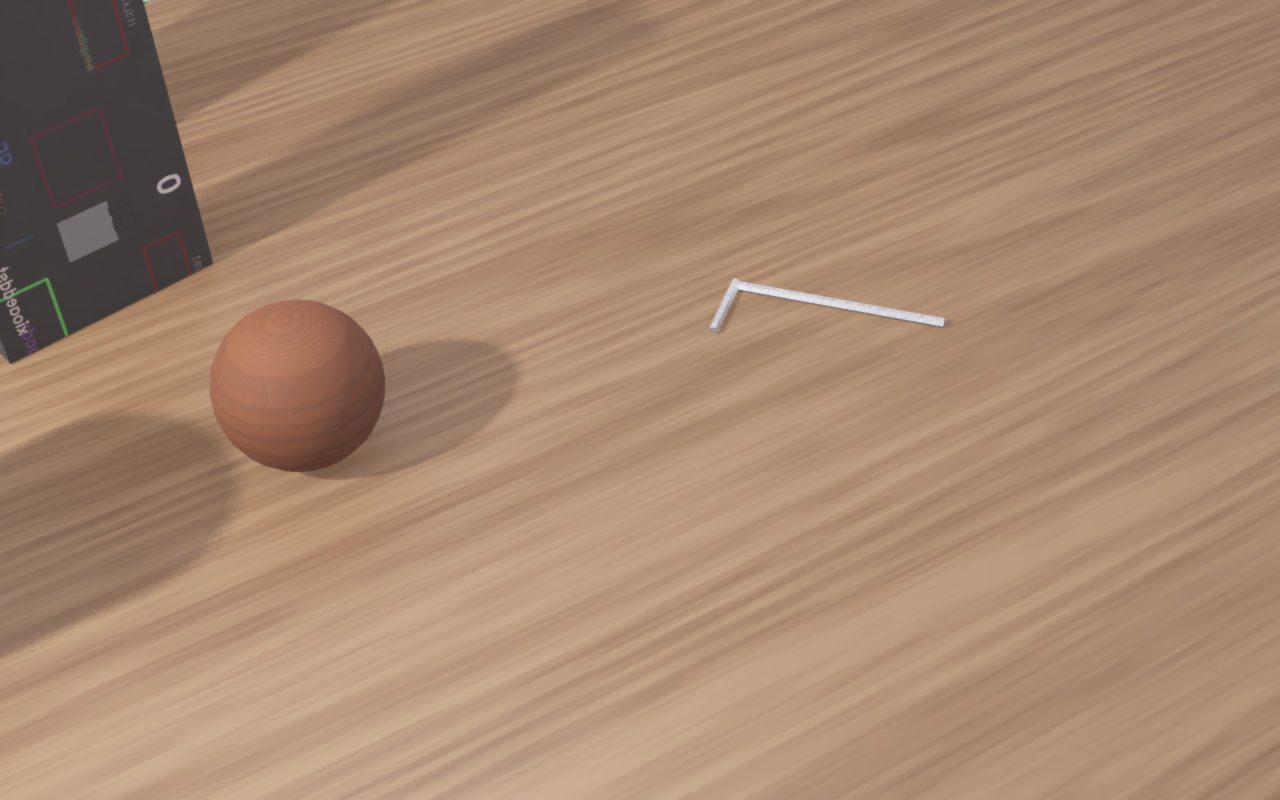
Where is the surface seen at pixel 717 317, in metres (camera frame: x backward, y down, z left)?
(-0.603, -0.030, -0.028)

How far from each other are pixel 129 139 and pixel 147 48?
0.112 ft

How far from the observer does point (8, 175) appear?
564 millimetres

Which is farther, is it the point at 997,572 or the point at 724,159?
the point at 724,159

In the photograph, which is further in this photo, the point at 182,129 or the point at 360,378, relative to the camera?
the point at 182,129

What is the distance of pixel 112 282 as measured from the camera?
0.61m

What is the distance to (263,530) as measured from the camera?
0.54 metres

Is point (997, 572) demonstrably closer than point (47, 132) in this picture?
Yes

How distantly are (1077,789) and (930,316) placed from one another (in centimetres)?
20.0

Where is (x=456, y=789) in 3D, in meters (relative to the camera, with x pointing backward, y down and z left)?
(-0.461, 0.108, 0.051)

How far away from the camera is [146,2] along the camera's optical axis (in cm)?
79.9

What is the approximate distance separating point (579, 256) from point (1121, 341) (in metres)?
0.20

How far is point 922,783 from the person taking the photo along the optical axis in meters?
0.46

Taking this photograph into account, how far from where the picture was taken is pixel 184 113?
72.5cm

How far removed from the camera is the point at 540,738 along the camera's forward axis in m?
0.47

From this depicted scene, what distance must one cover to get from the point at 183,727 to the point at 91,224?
0.21m

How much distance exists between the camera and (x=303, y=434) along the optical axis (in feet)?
1.72

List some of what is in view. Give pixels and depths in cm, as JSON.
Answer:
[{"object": "ball", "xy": [297, 385], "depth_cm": 51.8}]
